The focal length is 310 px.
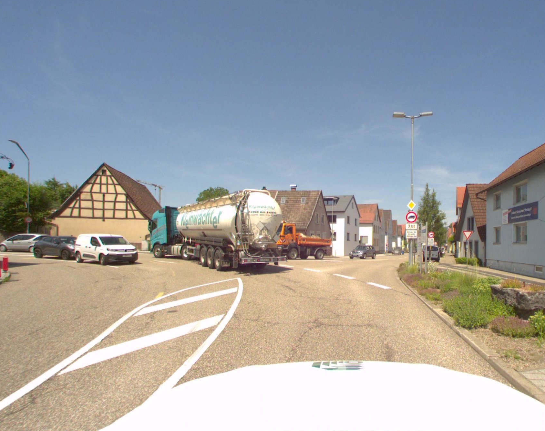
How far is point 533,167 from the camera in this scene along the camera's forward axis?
50.0ft

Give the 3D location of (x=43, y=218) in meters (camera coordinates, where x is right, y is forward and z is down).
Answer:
(-22.10, 36.37, 0.57)

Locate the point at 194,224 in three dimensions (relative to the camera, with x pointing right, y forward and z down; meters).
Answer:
(-4.52, 20.43, 0.61)

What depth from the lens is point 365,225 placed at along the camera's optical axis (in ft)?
213

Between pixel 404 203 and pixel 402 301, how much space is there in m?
9.26

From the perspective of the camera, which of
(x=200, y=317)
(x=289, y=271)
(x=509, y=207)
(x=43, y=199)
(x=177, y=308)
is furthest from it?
(x=43, y=199)

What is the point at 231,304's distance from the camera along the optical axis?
7.86 metres

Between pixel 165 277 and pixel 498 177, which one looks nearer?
pixel 165 277

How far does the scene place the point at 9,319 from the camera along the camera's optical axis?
24.1 feet

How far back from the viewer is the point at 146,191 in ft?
155

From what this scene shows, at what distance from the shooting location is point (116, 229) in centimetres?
3574

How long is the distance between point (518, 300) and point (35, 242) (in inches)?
1341

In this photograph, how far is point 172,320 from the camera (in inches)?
254

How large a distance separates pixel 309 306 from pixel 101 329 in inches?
157

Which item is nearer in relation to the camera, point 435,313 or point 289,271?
point 435,313

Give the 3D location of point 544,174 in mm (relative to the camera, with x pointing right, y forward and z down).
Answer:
(14829, 14823, -2285)

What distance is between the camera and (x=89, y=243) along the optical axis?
21.2 m

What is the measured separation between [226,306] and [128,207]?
3136cm

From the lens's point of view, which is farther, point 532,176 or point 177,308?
point 532,176

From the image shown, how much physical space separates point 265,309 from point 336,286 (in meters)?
3.70

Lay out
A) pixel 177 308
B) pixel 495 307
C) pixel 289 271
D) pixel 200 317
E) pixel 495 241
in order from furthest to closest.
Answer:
pixel 495 241, pixel 289 271, pixel 177 308, pixel 200 317, pixel 495 307

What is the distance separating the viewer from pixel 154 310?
7.54 metres

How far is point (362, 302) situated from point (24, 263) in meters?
22.0
